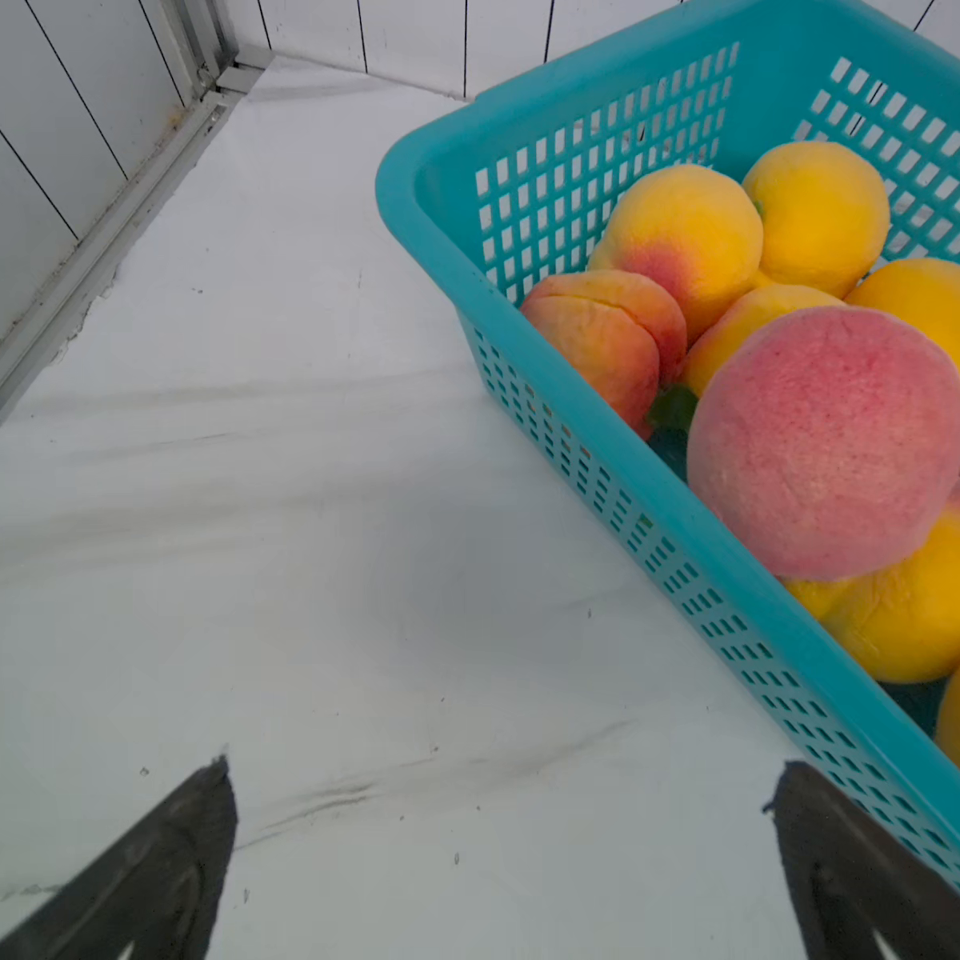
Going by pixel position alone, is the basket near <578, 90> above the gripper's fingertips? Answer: yes
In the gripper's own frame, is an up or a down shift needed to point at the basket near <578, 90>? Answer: up
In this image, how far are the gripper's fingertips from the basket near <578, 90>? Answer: 23.9 cm
